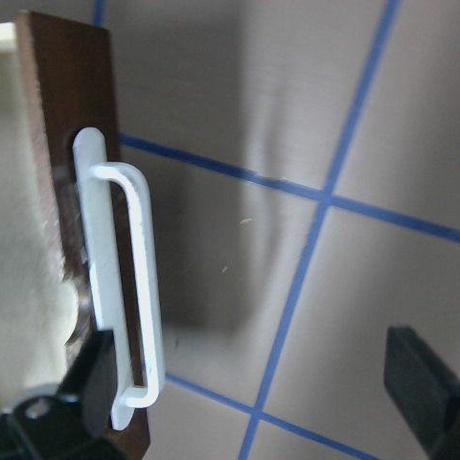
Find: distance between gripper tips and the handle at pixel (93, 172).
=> approximately 14.6cm
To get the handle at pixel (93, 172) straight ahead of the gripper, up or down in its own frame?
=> up
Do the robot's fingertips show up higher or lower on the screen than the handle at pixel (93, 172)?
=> lower
